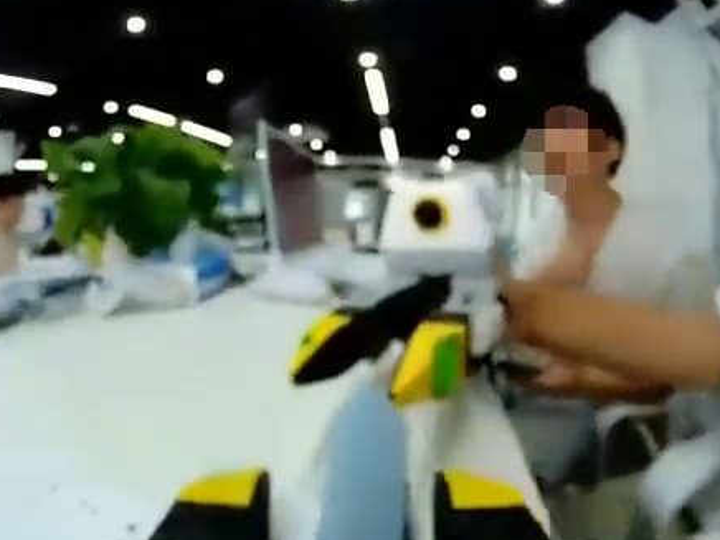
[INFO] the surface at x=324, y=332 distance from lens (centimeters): 17
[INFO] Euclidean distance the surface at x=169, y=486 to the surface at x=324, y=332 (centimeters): 11
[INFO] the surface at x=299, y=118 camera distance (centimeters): 497
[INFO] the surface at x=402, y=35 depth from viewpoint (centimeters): 300
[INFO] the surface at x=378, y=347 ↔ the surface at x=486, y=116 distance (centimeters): 537
